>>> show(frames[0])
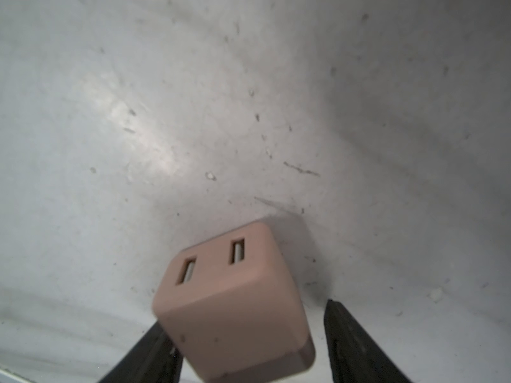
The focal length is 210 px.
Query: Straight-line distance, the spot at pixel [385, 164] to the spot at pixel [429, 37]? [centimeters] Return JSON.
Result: {"answer_cm": 3.5}
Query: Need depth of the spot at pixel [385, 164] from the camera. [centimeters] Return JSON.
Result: {"answer_cm": 7.4}
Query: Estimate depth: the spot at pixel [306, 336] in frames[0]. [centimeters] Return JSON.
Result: {"answer_cm": 6.7}
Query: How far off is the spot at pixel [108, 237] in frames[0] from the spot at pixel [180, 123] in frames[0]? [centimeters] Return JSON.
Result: {"answer_cm": 4.9}
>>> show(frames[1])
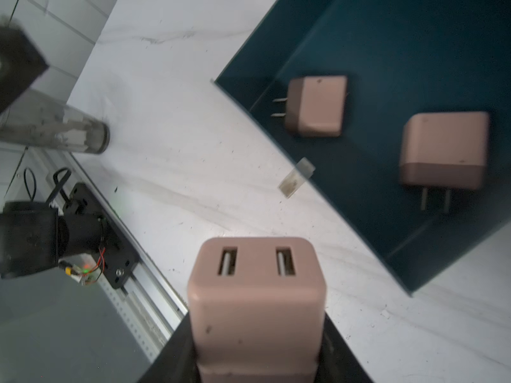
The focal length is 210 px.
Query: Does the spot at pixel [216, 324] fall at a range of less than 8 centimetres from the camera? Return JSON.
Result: {"answer": true}
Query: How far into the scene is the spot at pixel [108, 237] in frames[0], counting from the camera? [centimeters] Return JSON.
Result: {"answer_cm": 8.0}
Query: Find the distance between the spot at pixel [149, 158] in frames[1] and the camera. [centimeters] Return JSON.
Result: {"answer_cm": 35.9}
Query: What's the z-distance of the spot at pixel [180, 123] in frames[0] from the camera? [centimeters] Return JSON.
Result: {"answer_cm": 6.6}
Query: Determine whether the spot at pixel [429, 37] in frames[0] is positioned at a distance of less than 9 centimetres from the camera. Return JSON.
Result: {"answer": true}
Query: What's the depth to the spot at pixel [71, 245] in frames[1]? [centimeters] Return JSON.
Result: {"answer_cm": 32.1}
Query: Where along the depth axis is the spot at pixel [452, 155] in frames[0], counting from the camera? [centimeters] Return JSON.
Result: {"answer_cm": 7.4}
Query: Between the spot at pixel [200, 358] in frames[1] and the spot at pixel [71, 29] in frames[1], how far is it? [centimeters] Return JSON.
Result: {"answer_cm": 60.6}
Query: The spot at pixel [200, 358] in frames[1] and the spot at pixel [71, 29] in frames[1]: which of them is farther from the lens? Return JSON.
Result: {"answer": "spot at pixel [71, 29] in frames[1]"}
